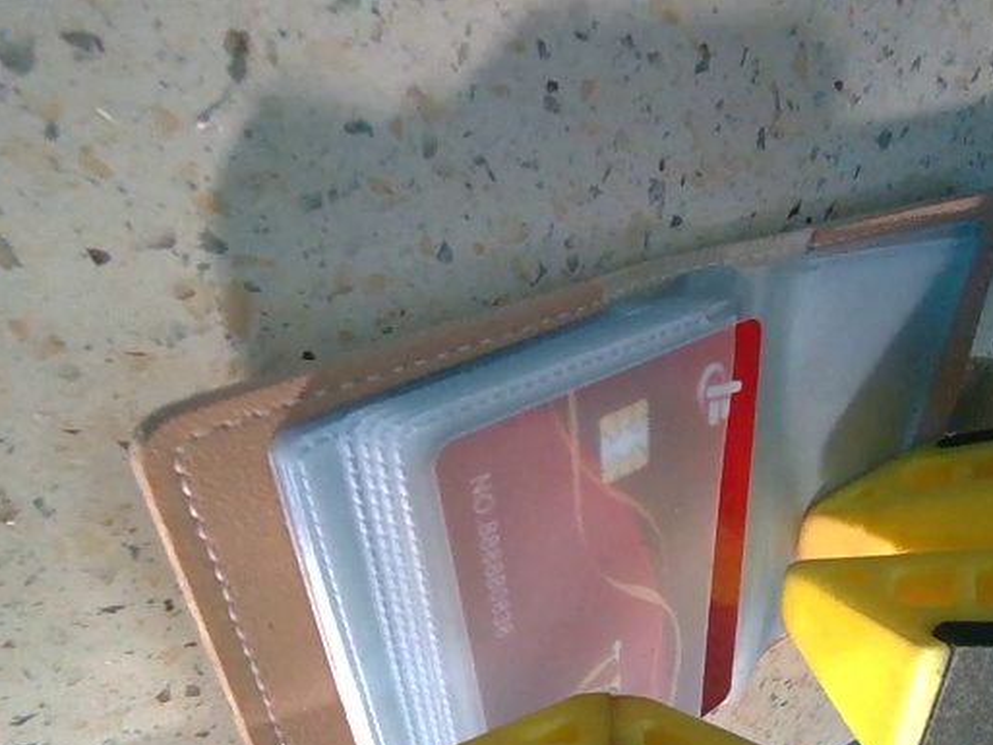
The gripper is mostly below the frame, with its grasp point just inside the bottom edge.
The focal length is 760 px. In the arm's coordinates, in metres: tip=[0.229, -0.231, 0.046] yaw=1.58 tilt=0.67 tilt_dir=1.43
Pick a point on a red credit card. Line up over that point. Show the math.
Red credit card: pixel (585, 500)
Where the gripper would land: (526, 647)
Gap right in the image: about 0.012 m
Gap up in the image: about 0.019 m
Image right, in the arm's axes = (cos(yaw), sin(yaw)) = (cos(1.58), sin(1.58)) = (-0.009, 1.000)
Image up, in the arm's axes = (-sin(yaw), cos(yaw)) = (-1.000, -0.009)
Move = gap right * image right + gap up * image up = 0.012 * (-0.009, 1.000) + 0.019 * (-1.000, -0.009) = (-0.019, 0.012) m
New position = tip + move = (0.229, -0.231) + (-0.019, 0.012) = (0.210, -0.219) m
Length of the move = sqrt((-0.019)^2 + 0.012^2) = 0.022 m
Lined up before the move (within 0.02 m)? 0.022 >= 0.02, so no
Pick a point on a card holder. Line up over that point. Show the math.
Card holder: pixel (864, 306)
Where the gripper would land: (526, 647)
Gap right in the image: about 0.082 m
Gap up in the image: about 0.028 m
Image right, in the arm's axes = (cos(yaw), sin(yaw)) = (cos(1.58), sin(1.58)) = (-0.009, 1.000)
Image up, in the arm's axes = (-sin(yaw), cos(yaw)) = (-1.000, -0.009)
Move = gap right * image right + gap up * image up = 0.082 * (-0.009, 1.000) + 0.028 * (-1.000, -0.009) = (-0.029, 0.082) m
New position = tip + move = (0.229, -0.231) + (-0.029, 0.082) = (0.200, -0.149) m
Length of the move = sqrt((-0.029)^2 + 0.082^2) = 0.087 m
Lined up before the move (within 0.02 m)? 0.087 >= 0.02, so no
